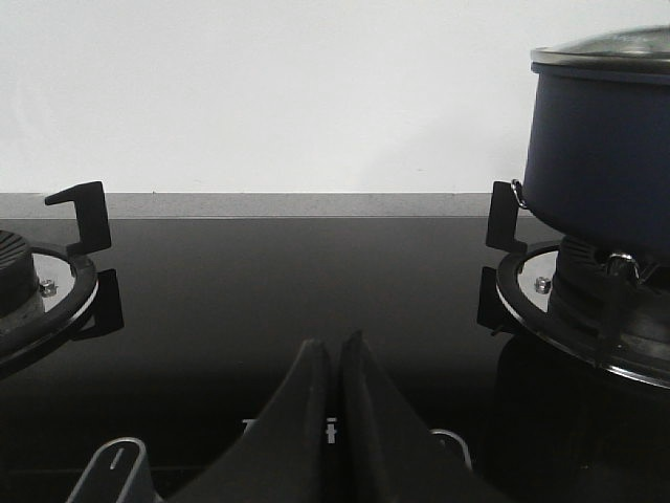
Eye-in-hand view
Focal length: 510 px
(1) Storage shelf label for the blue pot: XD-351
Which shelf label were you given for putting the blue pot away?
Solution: The blue pot goes on the shelf labelled XD-351.
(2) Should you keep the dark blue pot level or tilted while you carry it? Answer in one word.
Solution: Level
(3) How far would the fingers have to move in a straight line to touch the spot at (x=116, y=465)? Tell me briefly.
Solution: About 0.084 meters straight-line.
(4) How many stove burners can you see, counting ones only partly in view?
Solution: I can see two burners.
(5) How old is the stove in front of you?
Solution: I can't tell its age.
